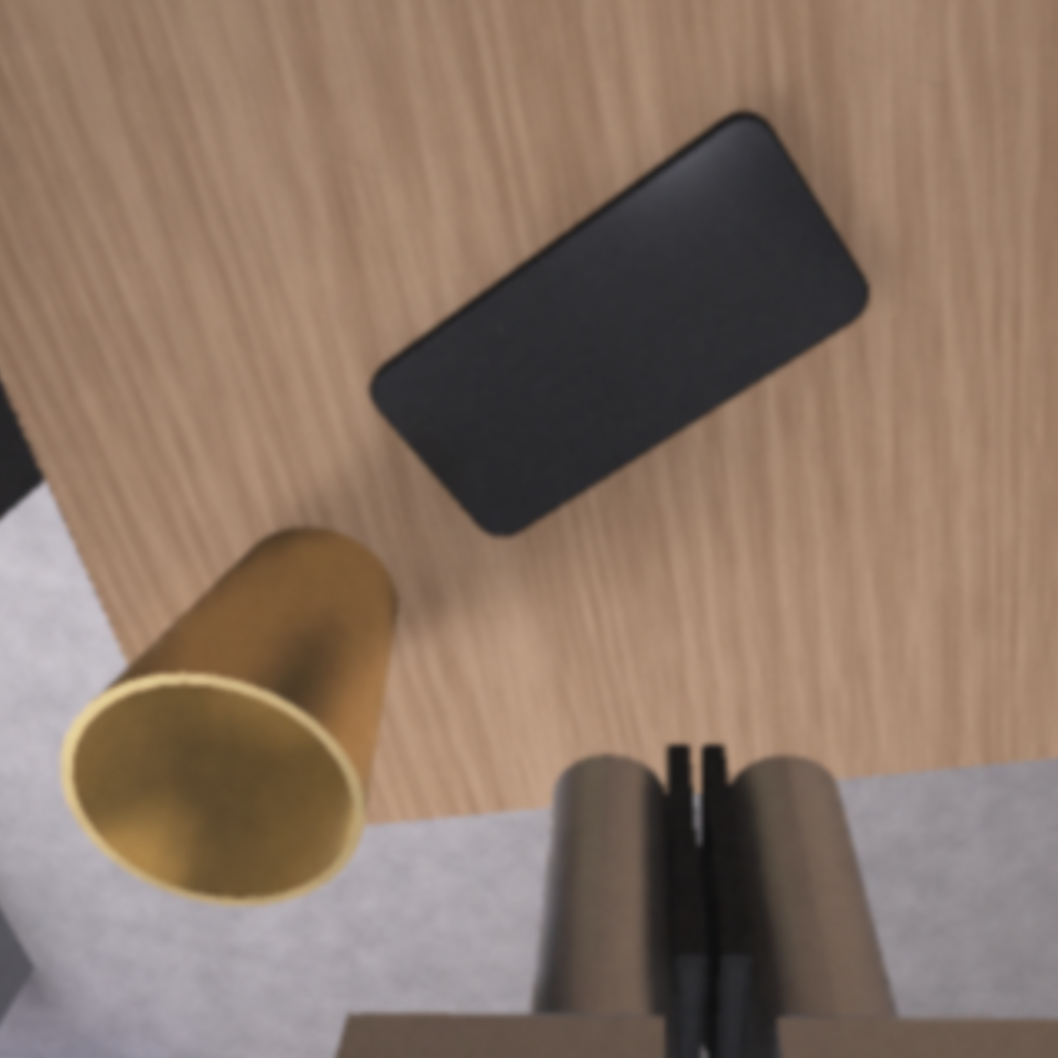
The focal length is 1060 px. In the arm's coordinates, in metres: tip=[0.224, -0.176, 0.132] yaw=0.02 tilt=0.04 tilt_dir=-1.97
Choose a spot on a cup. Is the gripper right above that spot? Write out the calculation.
Cup: pixel (236, 758)
Going straight down, the gripper lands at: (665, 241)
Offset right in the picture ≈ -0.134 m
Offset up in the picture ≈ -0.153 m
Picture right, in the arm's axes = (cos(yaw), sin(yaw)) = (cos(0.02), sin(0.02)) = (1.000, 0.020)
Picture up, in the arm's axes = (-sin(yaw), cos(yaw)) = (-0.020, 1.000)
Move = offset right · picture right + offset up · picture up = -0.134 · (1.000, 0.020) + (-0.153) · (-0.020, 1.000) = (-0.131, -0.156) m
Target = tip + move = (0.224, -0.176) + (-0.131, -0.156) = (0.093, -0.332) m
Distance to move = √((-0.131)² + (-0.156)²) = 0.204 m
Lined up (within 0.02 m)? 0.204 ≥ 0.02, so no
